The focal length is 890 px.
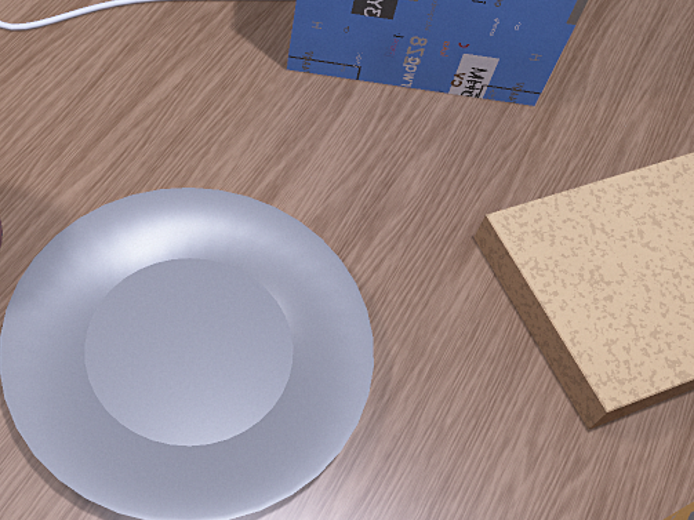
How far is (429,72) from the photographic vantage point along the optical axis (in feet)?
1.94

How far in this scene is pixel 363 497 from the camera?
0.45 metres

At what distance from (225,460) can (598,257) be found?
9.50 inches

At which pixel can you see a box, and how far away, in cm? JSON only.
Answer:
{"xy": [662, 273], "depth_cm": 52.2}

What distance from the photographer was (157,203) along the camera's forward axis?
507mm

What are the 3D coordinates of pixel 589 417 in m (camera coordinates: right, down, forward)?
(0.128, 0.084, 0.485)

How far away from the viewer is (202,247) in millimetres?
504

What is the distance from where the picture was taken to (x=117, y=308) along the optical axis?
1.567 ft

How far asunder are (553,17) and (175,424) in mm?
326

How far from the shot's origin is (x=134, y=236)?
0.50 m

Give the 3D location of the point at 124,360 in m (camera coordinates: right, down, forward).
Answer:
(-0.118, 0.054, 0.462)

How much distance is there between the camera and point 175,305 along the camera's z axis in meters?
0.48

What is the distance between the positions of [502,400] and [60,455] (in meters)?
0.23

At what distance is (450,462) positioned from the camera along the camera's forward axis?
467 millimetres
